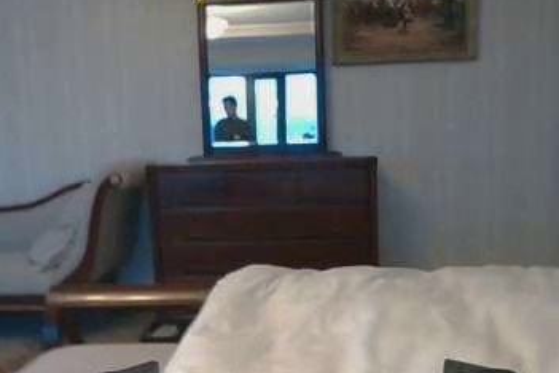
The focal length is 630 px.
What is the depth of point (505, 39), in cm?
344.1
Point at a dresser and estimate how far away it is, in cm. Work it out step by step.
Pixel: (289, 212)
Endpoints: (152, 225), (375, 205)
Span in the image = √((375 − 152)² + (225 − 205)²) = 224 px
Physical span ≈ 111.7 cm
Distance = focal length × physical span ÷ span in the image = 630 × 111.7 ÷ 224 = 314.2 cm
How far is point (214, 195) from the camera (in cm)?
314.7
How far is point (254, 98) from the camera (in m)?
3.519
